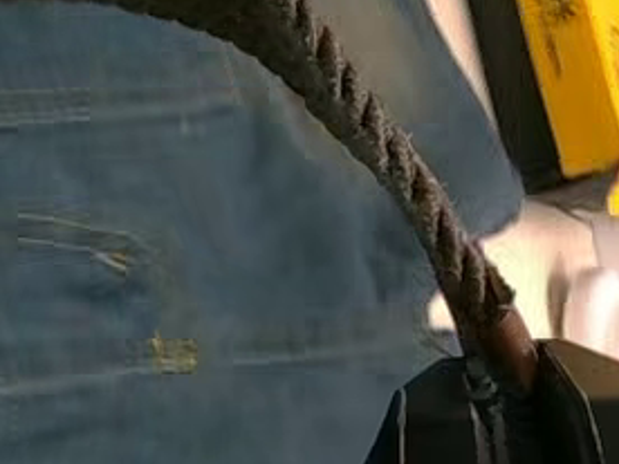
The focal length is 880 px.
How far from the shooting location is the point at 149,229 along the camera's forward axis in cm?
27.6

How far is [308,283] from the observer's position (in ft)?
1.057

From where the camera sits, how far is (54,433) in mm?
225

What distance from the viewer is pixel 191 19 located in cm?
10.9

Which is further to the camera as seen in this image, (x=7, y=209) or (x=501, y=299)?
(x=7, y=209)

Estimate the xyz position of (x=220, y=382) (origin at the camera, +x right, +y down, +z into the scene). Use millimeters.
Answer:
(-27, 46, 276)

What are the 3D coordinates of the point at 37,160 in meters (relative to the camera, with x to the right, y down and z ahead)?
(-0.072, -0.018, 0.254)

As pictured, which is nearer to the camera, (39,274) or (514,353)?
(514,353)

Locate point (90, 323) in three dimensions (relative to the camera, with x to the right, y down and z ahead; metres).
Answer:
(-0.057, 0.025, 0.244)

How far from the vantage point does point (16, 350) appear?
0.223 metres

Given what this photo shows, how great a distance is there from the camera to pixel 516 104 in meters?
0.541

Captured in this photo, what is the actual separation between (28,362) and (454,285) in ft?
0.528

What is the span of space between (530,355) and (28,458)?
165 mm

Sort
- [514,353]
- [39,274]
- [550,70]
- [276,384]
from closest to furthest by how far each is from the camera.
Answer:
[514,353]
[39,274]
[276,384]
[550,70]

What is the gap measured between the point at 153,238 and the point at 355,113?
0.191 metres

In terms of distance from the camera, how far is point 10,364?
220 mm

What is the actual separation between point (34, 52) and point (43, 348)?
8.8 cm

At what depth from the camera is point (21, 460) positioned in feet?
0.709

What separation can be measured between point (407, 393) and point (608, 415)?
0.71 inches

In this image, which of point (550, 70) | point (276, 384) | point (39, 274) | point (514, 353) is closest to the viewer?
point (514, 353)

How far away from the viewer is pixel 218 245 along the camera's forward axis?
0.298 m

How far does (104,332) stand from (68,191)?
4.1 cm

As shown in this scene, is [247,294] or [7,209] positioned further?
[247,294]
